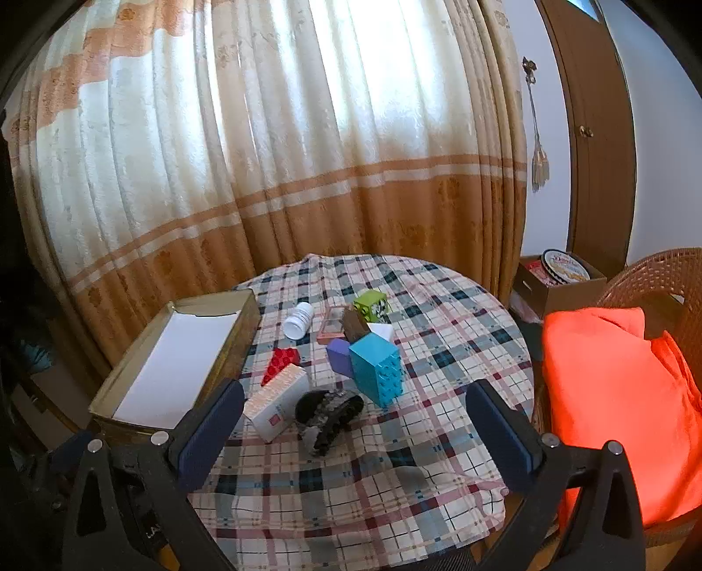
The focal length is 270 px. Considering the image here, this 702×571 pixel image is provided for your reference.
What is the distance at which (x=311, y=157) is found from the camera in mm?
627

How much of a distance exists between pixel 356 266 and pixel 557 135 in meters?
1.158

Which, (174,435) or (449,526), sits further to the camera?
(449,526)

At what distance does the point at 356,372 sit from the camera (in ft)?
0.872

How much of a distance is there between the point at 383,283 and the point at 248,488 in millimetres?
380

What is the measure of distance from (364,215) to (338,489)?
2.263ft

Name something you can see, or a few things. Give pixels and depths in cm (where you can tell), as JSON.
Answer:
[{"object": "dark hair clip", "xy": [327, 411], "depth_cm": 23.5}, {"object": "red brick", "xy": [282, 366]}, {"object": "brown block", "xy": [355, 327], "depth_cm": 30.2}, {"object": "purple block", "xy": [339, 354], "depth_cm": 28.8}, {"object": "teal brick", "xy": [378, 366], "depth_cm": 23.0}, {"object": "white bottle", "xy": [298, 322], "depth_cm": 36.4}]

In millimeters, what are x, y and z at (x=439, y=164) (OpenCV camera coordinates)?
(276, -442, 755)

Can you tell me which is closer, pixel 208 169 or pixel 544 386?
pixel 544 386

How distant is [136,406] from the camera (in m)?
0.265

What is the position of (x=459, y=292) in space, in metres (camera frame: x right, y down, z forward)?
(0.163, -0.016, 0.395)

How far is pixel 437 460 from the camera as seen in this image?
0.615 feet

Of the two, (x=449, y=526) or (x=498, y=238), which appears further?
(x=498, y=238)

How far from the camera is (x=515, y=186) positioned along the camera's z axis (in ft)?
2.351

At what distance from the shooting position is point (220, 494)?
6.96 inches

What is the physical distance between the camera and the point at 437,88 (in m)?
0.600

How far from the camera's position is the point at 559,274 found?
2.707 ft

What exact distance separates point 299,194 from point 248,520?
27.34 inches
